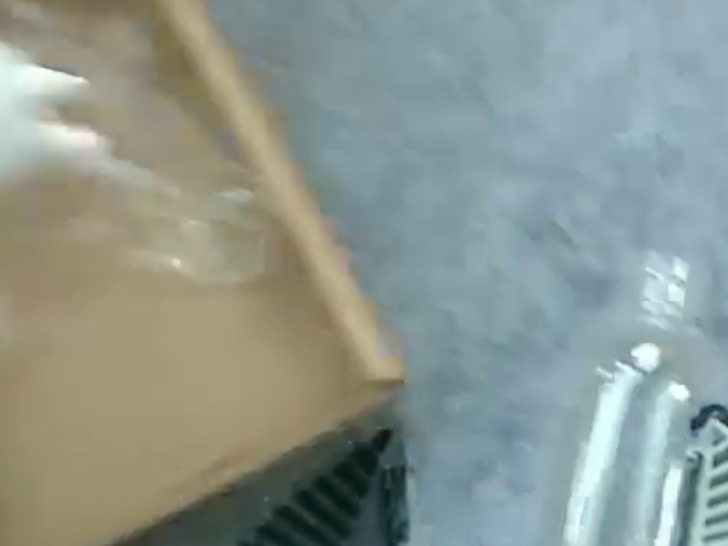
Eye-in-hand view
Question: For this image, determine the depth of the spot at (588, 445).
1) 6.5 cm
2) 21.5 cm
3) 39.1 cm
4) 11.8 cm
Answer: 2

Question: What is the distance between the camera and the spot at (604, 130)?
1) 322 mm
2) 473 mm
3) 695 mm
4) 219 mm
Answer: 4

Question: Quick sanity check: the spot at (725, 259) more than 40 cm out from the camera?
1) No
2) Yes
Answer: 1

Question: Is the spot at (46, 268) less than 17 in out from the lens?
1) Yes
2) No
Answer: 1

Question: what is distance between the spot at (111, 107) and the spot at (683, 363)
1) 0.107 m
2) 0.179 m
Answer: 2

